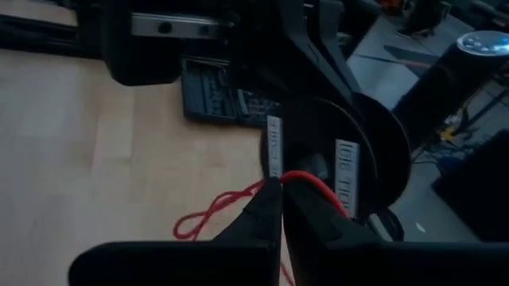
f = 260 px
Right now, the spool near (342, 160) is 3.4 cm from the gripper tips.
